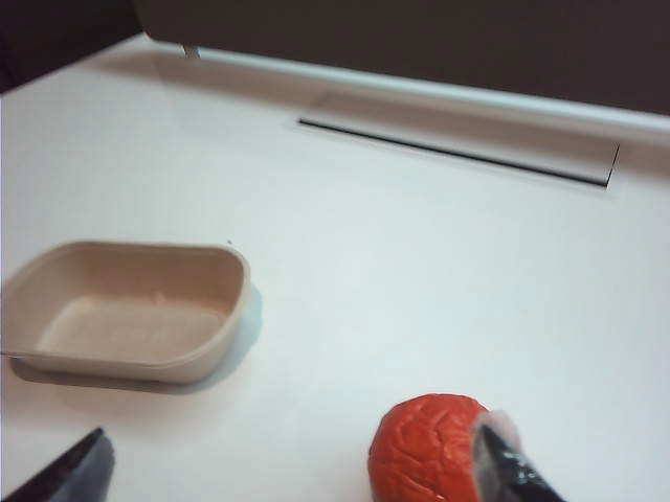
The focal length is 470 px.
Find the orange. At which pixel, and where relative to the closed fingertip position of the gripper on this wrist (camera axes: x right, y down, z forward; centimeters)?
(429,450), offset (4.9, 5.5, 12.2)

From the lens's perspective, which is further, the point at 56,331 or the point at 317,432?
the point at 56,331

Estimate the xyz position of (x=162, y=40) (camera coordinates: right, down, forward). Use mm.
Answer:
(-319, -375, 856)

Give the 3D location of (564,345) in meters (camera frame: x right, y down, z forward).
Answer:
(0.157, 0.068, 0.336)

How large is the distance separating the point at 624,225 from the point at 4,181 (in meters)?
0.68

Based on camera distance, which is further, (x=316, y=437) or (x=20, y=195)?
(x=20, y=195)

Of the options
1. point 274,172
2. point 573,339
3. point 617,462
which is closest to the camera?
point 617,462

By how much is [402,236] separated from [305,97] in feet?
1.12

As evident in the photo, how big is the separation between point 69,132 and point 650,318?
71.2 centimetres

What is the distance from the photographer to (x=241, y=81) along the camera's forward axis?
75.4 cm

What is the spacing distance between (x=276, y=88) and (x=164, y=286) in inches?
16.86

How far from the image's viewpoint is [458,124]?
0.59 metres

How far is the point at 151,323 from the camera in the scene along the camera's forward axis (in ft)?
1.25

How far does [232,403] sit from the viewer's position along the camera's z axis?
323 millimetres

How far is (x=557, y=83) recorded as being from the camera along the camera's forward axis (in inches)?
22.02

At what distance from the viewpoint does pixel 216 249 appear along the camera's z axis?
0.37 m

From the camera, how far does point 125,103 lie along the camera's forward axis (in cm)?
72.5

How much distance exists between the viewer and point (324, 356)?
346 millimetres
